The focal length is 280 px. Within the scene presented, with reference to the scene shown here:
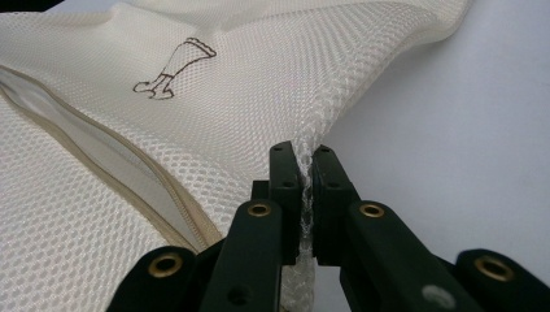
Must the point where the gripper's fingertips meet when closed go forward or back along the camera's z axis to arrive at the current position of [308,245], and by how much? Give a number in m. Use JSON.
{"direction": "back", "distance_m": 0.024}

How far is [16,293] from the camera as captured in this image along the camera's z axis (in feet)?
0.365

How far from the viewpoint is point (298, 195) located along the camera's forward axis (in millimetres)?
82

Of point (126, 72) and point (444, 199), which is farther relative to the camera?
point (126, 72)

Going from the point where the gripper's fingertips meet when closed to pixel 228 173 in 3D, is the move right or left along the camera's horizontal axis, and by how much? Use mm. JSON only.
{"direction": "left", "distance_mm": 29}

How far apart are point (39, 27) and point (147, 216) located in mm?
282

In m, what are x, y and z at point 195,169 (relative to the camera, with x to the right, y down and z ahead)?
(-0.035, 0.006, 0.124)

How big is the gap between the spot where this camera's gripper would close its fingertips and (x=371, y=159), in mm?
77

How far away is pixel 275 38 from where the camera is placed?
0.734 ft

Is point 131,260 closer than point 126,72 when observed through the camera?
Yes

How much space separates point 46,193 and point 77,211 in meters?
0.032

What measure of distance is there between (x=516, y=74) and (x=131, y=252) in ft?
0.804

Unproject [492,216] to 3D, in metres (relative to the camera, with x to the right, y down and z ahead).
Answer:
(0.108, 0.029, 0.138)

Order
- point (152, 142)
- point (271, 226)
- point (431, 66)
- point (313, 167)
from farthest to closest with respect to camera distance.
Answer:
1. point (431, 66)
2. point (152, 142)
3. point (313, 167)
4. point (271, 226)

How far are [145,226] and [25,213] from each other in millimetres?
75

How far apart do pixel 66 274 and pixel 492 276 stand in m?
0.141

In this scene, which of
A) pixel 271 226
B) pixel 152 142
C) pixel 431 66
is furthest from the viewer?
pixel 431 66

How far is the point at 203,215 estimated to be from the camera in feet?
0.350

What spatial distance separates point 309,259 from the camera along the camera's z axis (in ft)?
0.292

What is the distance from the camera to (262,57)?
22.1 centimetres

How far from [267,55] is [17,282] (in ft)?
0.639

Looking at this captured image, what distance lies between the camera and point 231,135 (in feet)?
0.607

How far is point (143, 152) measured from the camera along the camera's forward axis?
0.144 metres

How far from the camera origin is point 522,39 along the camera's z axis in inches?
7.79

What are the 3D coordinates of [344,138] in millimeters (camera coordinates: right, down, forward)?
(46, -12, 183)

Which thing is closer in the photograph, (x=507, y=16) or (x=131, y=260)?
(x=131, y=260)

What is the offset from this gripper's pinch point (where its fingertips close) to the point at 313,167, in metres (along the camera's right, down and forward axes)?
(0.004, -0.005, -0.016)
